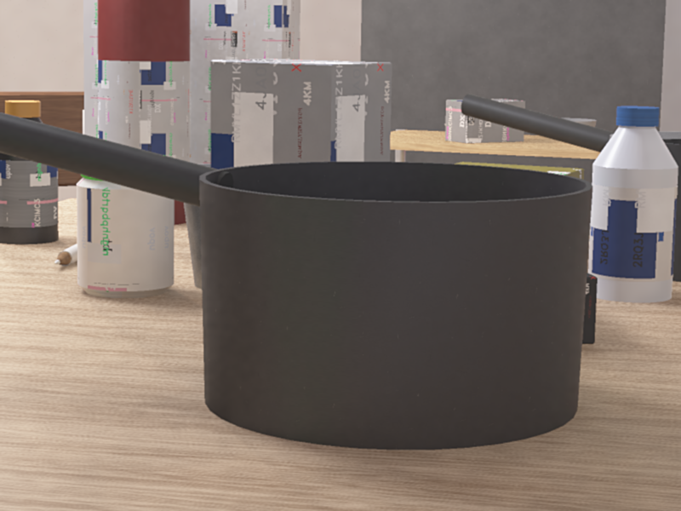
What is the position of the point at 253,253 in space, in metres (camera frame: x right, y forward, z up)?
(-0.041, 0.702, 0.001)

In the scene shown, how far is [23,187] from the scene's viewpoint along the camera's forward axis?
1289 mm

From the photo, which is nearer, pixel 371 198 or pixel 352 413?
pixel 352 413

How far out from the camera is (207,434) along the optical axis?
27.99 inches

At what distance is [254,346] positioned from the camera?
2.327ft

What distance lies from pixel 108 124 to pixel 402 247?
79.4 cm

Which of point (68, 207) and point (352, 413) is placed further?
point (68, 207)

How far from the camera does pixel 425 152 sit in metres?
3.49

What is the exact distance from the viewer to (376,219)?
672mm

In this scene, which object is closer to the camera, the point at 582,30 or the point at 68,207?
the point at 68,207

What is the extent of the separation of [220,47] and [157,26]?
10.3 cm

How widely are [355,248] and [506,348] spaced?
0.285 feet

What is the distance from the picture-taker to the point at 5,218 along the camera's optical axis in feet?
4.25

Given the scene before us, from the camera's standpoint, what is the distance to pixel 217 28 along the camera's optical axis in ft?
4.87

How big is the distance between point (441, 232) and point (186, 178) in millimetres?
181

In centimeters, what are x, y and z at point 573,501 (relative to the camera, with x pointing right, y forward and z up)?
(9.6, 62.1, -10.1)

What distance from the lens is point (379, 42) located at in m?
3.47
